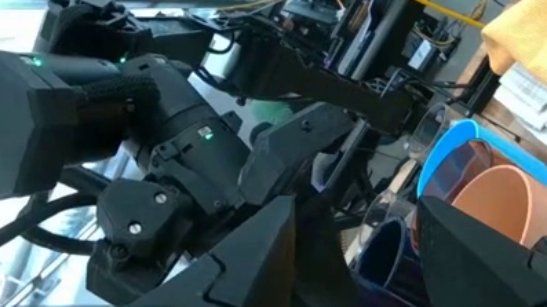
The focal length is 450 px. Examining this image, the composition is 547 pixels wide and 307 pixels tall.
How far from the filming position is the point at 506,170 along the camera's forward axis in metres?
0.206

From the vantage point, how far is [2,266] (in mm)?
4132

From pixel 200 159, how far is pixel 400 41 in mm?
953

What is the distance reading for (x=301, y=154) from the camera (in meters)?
0.190

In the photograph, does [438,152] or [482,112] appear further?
[482,112]

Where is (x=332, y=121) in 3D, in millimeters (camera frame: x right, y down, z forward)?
(28, -15, 209)

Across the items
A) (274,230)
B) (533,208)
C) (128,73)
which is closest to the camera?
(274,230)

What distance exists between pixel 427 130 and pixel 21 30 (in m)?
3.250

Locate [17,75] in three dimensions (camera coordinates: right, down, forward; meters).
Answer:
(-0.108, -0.034, 0.199)

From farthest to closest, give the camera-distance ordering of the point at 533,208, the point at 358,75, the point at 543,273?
the point at 358,75 > the point at 533,208 > the point at 543,273

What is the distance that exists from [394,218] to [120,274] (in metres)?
0.282

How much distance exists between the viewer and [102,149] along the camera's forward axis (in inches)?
9.39

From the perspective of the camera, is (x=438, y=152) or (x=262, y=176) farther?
(x=438, y=152)

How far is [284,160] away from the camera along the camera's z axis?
0.185 metres

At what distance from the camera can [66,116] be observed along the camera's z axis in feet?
0.687

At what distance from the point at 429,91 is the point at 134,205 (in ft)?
2.130

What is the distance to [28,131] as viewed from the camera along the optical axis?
0.649ft

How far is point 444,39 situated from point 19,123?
3.612 metres

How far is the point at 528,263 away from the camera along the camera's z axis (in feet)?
0.222

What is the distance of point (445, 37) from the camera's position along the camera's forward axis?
11.150ft

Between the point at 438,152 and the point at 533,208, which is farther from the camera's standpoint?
the point at 438,152

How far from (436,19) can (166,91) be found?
365.7 centimetres

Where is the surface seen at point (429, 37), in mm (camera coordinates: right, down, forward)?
(1247, -926, 3415)
